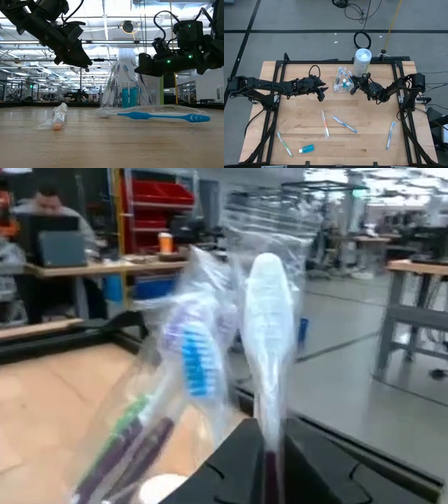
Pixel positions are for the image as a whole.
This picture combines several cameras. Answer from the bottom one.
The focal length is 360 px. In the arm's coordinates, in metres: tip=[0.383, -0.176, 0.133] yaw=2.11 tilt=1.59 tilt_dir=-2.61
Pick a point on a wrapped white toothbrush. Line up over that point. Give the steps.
Wrapped white toothbrush: pixel (267, 313)
Spot straight below the gripper: (267, 431)
Error right in the picture ≈ 0.001 m
Error up in the picture ≈ 0.017 m
Picture right, in the arm's axes = (cos(yaw), sin(yaw)) = (cos(2.11), sin(2.11)) = (-0.513, 0.858)
Picture up, in the arm's axes = (-sin(yaw), cos(yaw)) = (-0.858, -0.513)
Move = error right × picture right + error up × picture up = 0.001 × (-0.513, 0.858) + 0.017 × (-0.858, -0.513) = (-0.015, -0.008) m
Target = tip + move = (0.383, -0.176) + (-0.015, -0.008) = (0.368, -0.184) m
Distance to move = √((-0.015)² + (-0.008)²) = 0.017 m
Lined up before the move (within 0.02 m)? 0.017 < 0.02, so yes
